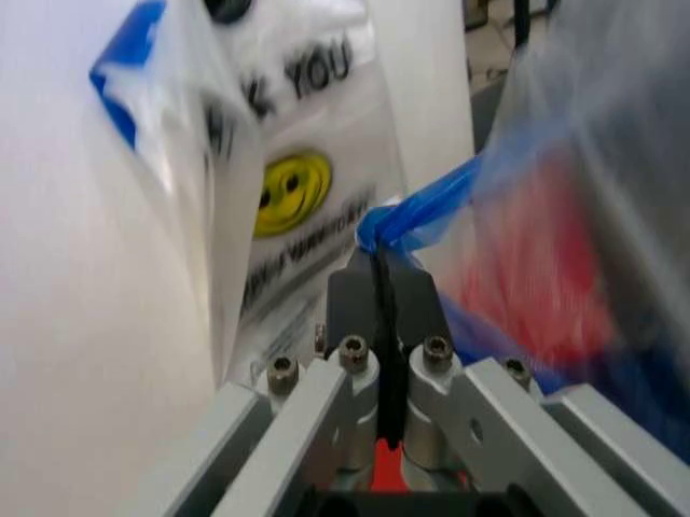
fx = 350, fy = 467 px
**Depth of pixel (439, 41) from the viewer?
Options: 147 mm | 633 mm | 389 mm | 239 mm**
633 mm

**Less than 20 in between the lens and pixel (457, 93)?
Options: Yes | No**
No

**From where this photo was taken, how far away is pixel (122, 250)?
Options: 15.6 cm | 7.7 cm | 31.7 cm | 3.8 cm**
31.7 cm

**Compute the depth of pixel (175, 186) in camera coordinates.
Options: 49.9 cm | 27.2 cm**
27.2 cm

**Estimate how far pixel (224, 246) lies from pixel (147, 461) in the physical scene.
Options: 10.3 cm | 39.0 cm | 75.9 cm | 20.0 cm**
20.0 cm

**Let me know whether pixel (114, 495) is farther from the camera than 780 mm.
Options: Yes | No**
No

